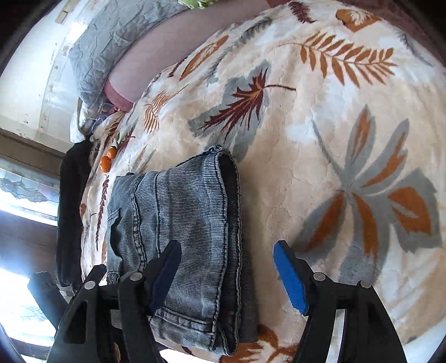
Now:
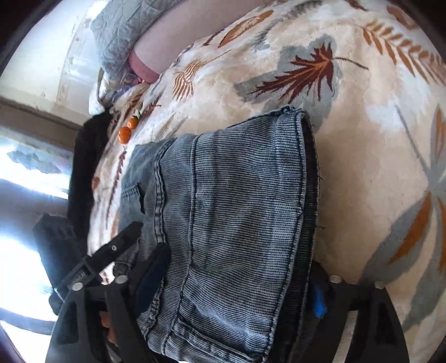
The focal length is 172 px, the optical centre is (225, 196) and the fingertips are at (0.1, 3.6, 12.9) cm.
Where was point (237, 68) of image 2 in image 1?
[191, 105]
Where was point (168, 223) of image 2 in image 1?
[144, 237]
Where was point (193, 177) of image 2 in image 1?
[157, 202]
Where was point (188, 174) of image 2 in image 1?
[153, 201]
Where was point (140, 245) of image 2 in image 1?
[124, 257]
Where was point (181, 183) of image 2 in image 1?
[150, 208]
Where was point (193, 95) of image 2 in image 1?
[159, 129]
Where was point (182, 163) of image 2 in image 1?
[149, 194]
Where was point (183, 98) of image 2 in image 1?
[152, 131]
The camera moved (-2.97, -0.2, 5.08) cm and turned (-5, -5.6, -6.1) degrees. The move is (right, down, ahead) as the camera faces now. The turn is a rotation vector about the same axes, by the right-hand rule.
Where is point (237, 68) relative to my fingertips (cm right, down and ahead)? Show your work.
Same point in image 1: (191, 105)
Lens distortion: too large to triangulate
Depth ≈ 17.7 cm
Right of the camera ≈ 1.6 cm
Down from the camera ≈ -16.6 cm
From the fingertips = (right, down, depth) - fingertips = (1.6, -16.6, 17.7) - (0.1, 3.6, 12.9) = (1.5, -20.2, 4.8) cm
Between the fingers? no
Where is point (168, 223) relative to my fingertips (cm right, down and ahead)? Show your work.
Same point in image 1: (144, 237)
Lens distortion: too large to triangulate
Depth ≈ 12.3 cm
Right of the camera ≈ -4.3 cm
Down from the camera ≈ 2.0 cm
From the fingertips = (right, down, depth) - fingertips = (-4.3, 2.0, 12.3) - (0.1, 3.6, 12.9) = (-4.4, -1.6, -0.6) cm
Between the fingers? maybe
